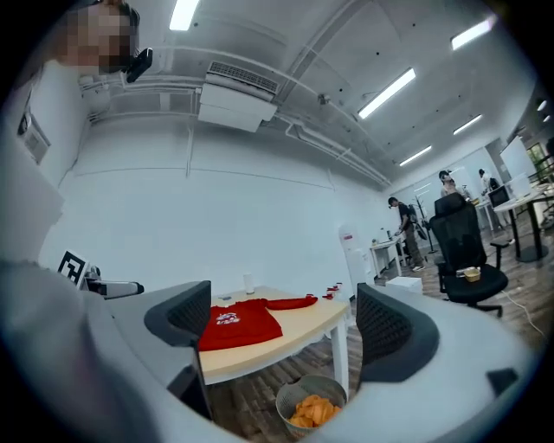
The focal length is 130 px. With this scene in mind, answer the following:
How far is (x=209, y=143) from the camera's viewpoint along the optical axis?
1545 mm

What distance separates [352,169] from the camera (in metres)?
3.807

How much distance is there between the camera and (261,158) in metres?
1.911

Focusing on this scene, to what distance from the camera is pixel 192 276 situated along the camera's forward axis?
101.9 centimetres

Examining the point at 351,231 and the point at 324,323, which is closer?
the point at 324,323

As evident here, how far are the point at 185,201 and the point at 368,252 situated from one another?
3.474m

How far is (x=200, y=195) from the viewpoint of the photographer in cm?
128.9

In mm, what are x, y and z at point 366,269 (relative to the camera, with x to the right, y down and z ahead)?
(1475, 802, 1859)

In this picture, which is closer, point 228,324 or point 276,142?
point 228,324

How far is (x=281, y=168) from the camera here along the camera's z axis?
81.02 inches

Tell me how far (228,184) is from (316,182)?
1651mm

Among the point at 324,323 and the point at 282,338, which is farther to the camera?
the point at 324,323

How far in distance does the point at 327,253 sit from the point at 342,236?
0.504 metres

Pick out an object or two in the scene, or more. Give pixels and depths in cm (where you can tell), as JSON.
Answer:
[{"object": "counter", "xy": [299, 325], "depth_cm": 40.7}, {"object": "basket", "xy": [290, 400]}]

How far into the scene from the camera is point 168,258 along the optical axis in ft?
3.149

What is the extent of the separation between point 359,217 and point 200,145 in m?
3.486

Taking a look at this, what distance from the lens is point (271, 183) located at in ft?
6.027

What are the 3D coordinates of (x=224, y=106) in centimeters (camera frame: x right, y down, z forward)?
(-67.3, -145.5, 127.7)
